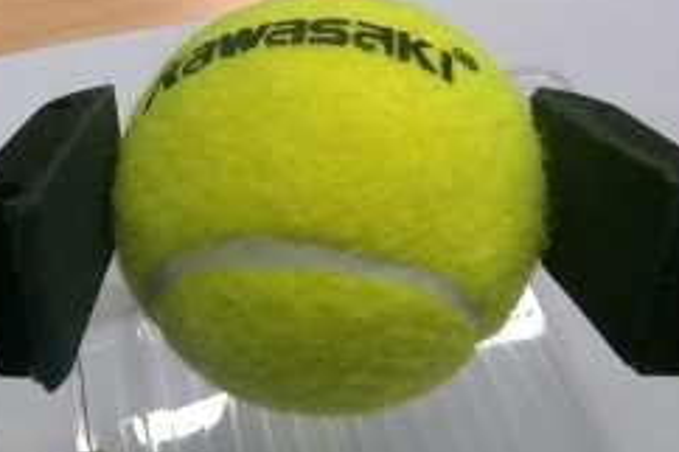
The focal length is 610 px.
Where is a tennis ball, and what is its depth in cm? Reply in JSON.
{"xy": [329, 178], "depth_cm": 7.9}
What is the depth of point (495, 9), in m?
0.312
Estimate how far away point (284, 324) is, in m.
0.083
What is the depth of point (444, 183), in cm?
8.1
